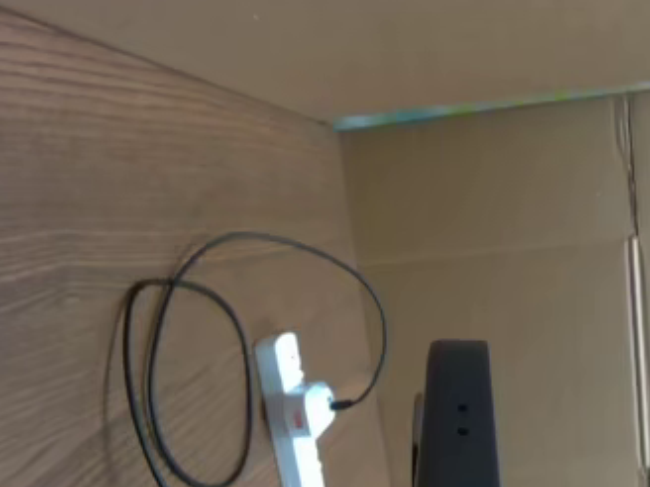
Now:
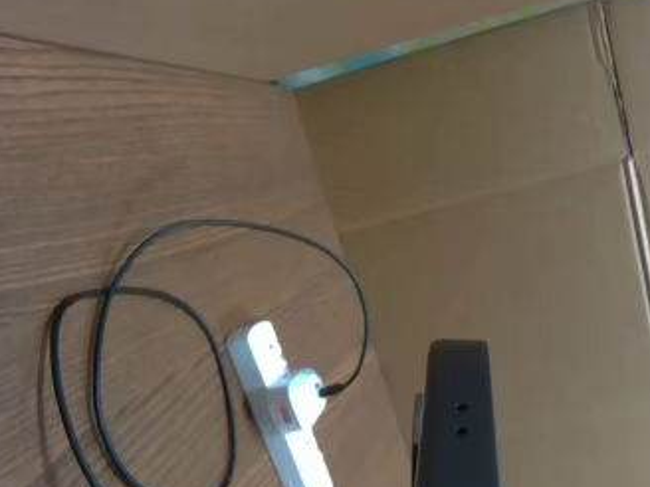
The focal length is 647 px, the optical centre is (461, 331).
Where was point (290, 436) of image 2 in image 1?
[297, 441]
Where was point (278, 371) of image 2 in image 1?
[295, 380]
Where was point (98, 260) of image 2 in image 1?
[167, 254]
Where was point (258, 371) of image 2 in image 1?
[279, 377]
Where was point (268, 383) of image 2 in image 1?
[286, 389]
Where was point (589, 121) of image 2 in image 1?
[602, 199]
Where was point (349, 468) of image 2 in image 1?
[339, 484]
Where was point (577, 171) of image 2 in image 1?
[586, 242]
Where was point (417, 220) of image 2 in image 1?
[433, 265]
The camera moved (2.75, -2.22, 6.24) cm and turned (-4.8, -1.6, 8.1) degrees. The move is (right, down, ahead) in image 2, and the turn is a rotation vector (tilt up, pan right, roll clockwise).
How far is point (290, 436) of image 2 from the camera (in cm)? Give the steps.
Same point in image 1: (297, 441)
Lens distortion: small
Corrected for the turn = (297, 441) rotated by (4.8, 1.6, -8.1) degrees = (331, 406)
Shift in x = 331 − 290 = 41 px
Pixels from centre = 331 − 461 = -130 px
Depth = (focal length × move right − pixels from centre × move ahead) ÷ shift = (647 × 2.75 − (-130) × 6.24) ÷ 41 = (1779.25 − (-811.2)) ÷ 41 = 2590.45 ÷ 41 = 63.2 cm
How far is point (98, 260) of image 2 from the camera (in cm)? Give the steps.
Same point in image 1: (167, 254)
Lens distortion: small
Corrected for the turn = (167, 254) rotated by (4.8, 1.6, -8.1) degrees = (174, 241)
Shift in x = 174 − 98 = 76 px
Pixels from centre = 174 − 461 = -287 px
Depth = (focal length × move right − pixels from centre × move ahead) ÷ shift = (647 × 2.75 − (-287) × 6.24) ÷ 76 = (1779.25 − (-1790.88)) ÷ 76 = 3570.13 ÷ 76 = 47.0 cm
